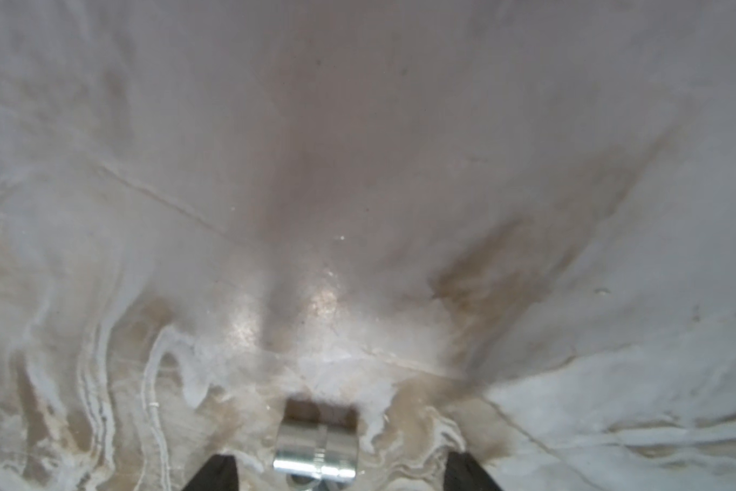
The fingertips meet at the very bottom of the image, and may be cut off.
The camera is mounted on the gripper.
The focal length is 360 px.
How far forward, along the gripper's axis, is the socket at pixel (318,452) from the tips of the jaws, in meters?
0.01 meters
